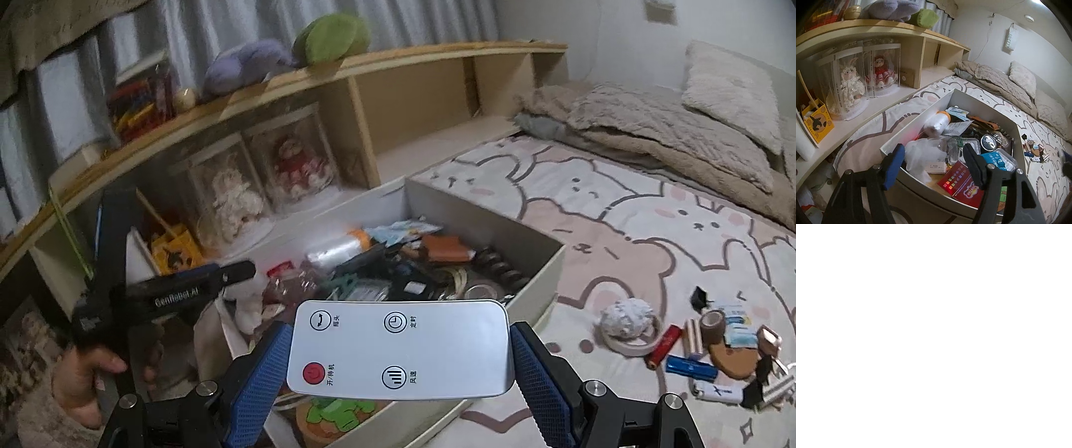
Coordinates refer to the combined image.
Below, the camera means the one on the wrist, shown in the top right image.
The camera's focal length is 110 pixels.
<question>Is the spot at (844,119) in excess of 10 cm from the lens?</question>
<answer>Yes.</answer>
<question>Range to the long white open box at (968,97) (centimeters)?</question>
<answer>Around 34 cm.</answer>
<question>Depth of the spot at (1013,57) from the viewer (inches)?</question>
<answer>Around 33 in.</answer>
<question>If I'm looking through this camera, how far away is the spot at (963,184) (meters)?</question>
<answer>Around 0.14 m.</answer>
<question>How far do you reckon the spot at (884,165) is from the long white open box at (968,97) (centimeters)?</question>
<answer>Around 33 cm.</answer>
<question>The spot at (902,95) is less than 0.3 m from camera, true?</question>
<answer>No.</answer>
